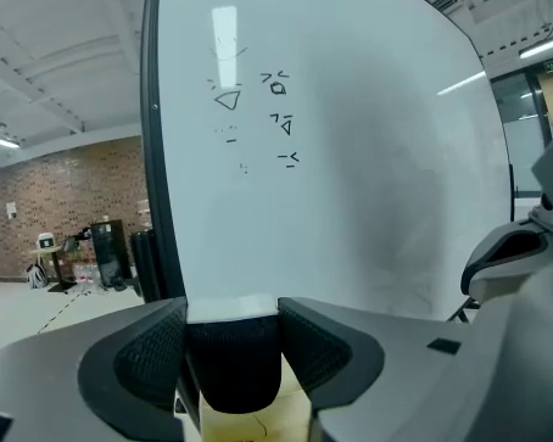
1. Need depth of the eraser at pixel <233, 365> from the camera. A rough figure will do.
9 cm.
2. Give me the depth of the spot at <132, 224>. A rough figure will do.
240 cm.
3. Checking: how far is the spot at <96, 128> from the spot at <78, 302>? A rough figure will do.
300 cm.
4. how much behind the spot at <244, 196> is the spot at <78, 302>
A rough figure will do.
133 cm.
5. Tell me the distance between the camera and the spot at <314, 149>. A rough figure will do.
19 cm.
